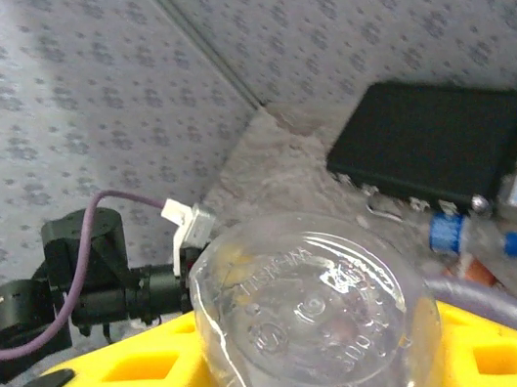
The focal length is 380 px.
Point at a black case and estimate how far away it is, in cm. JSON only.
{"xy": [435, 145], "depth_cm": 59.0}
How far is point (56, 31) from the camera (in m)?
0.69
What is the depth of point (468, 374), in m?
0.06
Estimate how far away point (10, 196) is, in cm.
66.7
